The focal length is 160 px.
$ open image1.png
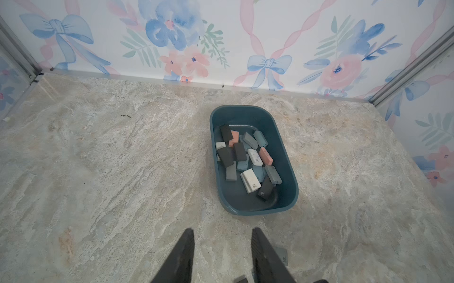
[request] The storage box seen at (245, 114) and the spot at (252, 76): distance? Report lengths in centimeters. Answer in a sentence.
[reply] The distance of the storage box seen at (245, 114) from the spot at (252, 76) is about 19.2 cm.
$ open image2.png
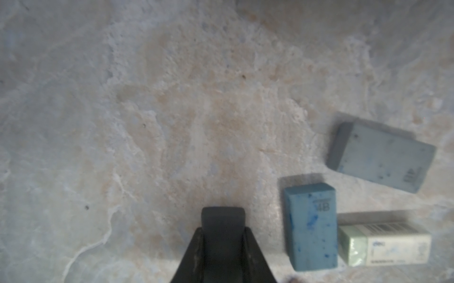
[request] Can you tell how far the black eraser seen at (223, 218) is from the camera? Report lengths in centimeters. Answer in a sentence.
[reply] Along the camera's viewing axis, the black eraser seen at (223, 218) is 8.7 cm out.
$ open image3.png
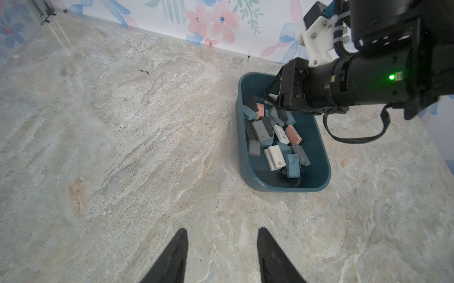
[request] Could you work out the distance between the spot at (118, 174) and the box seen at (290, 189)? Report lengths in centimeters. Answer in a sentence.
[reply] From the spot at (118, 174) to the box seen at (290, 189) it is 28.2 cm.
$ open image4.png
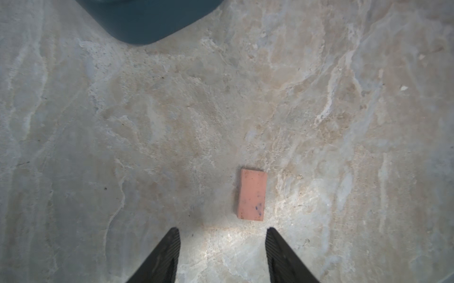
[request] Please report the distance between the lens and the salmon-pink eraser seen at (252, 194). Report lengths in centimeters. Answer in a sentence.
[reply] From the look of it, the salmon-pink eraser seen at (252, 194) is 15.2 cm from the camera.
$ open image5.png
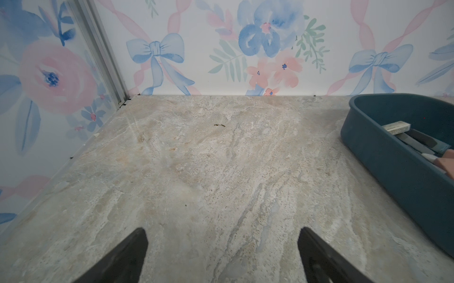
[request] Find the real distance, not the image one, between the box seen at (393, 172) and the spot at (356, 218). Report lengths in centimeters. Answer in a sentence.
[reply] The spot at (356, 218) lies at a distance from the box seen at (393, 172) of about 7.4 cm.
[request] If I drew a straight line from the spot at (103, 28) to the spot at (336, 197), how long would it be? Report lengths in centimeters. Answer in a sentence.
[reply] A straight line from the spot at (103, 28) to the spot at (336, 197) would be 55.8 cm long.
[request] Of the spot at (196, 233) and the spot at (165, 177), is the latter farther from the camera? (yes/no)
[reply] Yes
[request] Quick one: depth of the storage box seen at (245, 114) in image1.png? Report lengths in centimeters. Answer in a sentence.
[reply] The depth of the storage box seen at (245, 114) in image1.png is 42.6 cm.
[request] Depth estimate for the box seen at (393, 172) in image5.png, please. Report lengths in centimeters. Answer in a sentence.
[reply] In camera coordinates, the box seen at (393, 172) in image5.png has a depth of 19.9 cm.
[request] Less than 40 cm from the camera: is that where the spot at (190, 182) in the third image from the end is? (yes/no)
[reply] Yes
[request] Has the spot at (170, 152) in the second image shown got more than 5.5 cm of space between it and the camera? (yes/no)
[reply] Yes
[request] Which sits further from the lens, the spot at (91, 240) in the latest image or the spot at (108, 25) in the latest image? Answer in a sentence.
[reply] Looking at the spot at (108, 25) in the latest image and the spot at (91, 240) in the latest image, the one further back is the spot at (108, 25) in the latest image.
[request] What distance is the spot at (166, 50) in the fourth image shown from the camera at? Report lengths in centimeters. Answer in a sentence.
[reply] From the lens, the spot at (166, 50) in the fourth image shown is about 17.0 cm away.
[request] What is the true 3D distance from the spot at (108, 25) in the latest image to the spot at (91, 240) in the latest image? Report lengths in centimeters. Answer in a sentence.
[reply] The segment joining the spot at (108, 25) in the latest image and the spot at (91, 240) in the latest image has a length of 42.5 cm.
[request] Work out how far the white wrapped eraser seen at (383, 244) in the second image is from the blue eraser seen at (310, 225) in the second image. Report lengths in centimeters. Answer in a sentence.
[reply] The segment joining the white wrapped eraser seen at (383, 244) in the second image and the blue eraser seen at (310, 225) in the second image has a length of 4.0 cm.
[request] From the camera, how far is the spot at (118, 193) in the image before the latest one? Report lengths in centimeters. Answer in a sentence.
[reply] The z-distance from the camera to the spot at (118, 193) in the image before the latest one is 15.7 cm.
